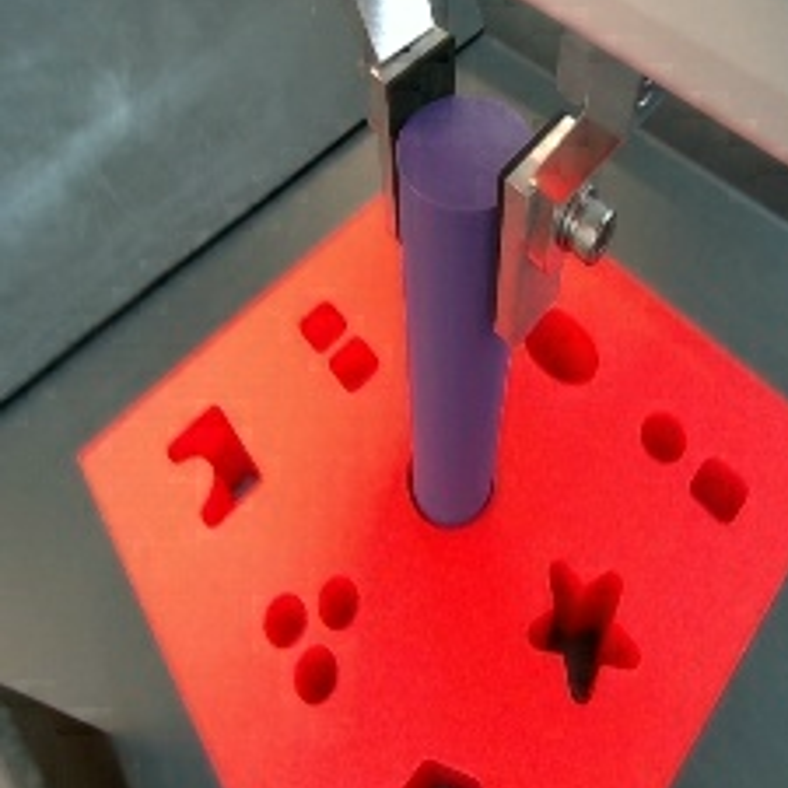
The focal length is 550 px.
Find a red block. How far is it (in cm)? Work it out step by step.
Location: (334, 653)
Opposite edges: (197, 355), (689, 749)
Apparent size = √((689 - 197)² + (749 - 355)²) = 630 px
Actual size ≈ 22.9 cm
Distance = focal length × actual size / apparent size = 550 × 22.9 / 630 = 20.0 cm
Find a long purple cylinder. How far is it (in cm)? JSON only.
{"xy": [453, 155], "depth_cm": 12.0}
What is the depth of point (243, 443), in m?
0.231
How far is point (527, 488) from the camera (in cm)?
21.4
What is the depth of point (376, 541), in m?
0.208
